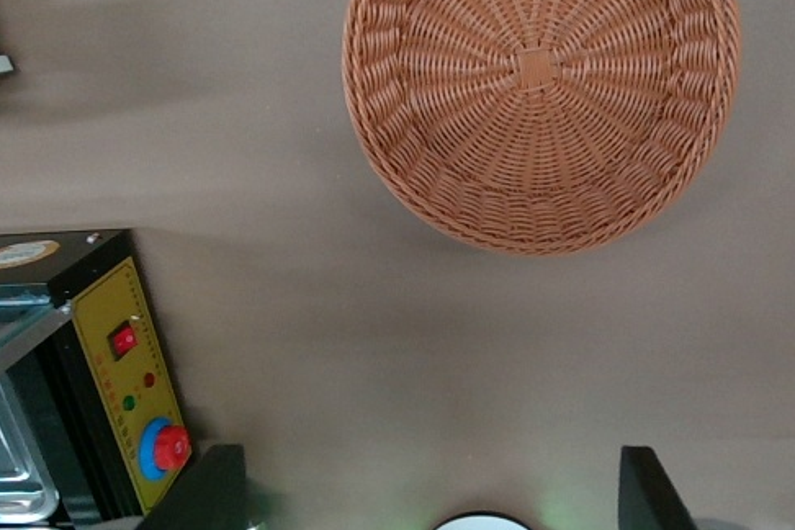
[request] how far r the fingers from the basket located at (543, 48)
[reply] 408 mm
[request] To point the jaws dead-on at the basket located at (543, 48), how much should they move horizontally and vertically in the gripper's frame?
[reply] right: 61 mm, up: 156 mm
